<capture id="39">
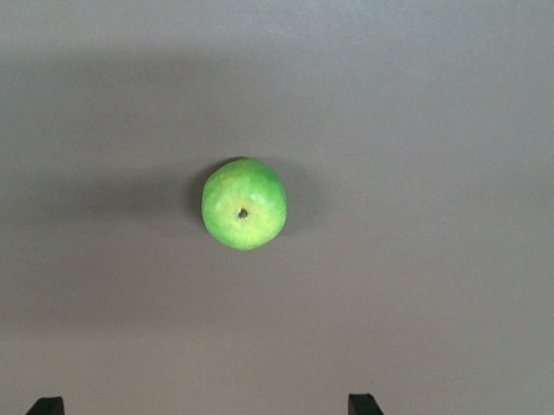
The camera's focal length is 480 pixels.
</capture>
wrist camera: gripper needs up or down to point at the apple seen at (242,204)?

up

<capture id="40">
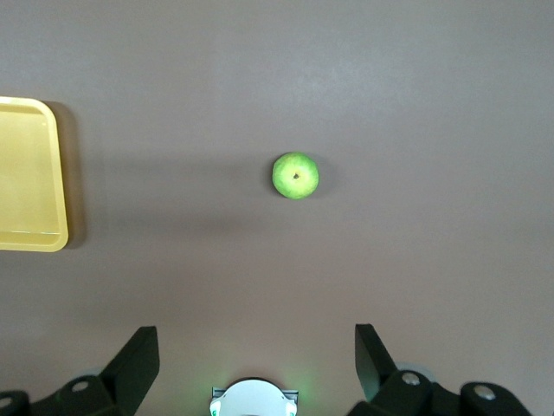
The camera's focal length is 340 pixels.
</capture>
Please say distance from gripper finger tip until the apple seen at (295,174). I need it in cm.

~38.8 centimeters

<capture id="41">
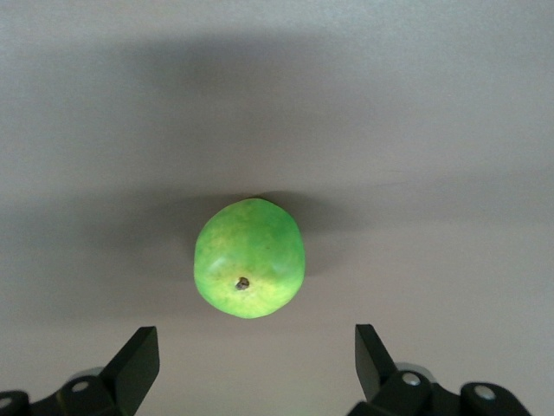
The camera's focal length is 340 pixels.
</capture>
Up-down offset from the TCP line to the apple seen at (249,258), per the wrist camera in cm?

up by 2.4 centimeters

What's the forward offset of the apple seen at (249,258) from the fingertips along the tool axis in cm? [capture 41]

~4.7 centimeters

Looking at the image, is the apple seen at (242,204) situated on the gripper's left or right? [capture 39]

right

